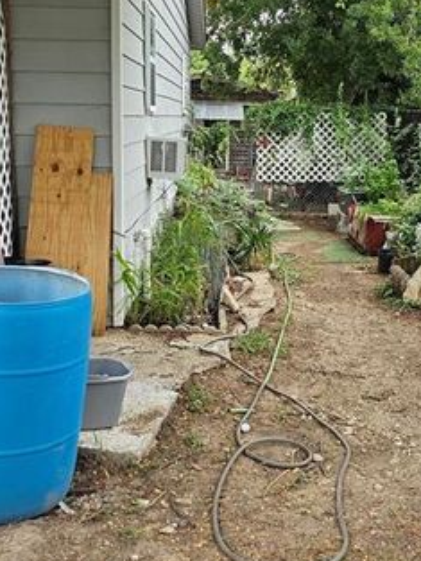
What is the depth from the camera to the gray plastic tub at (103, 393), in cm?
323.2
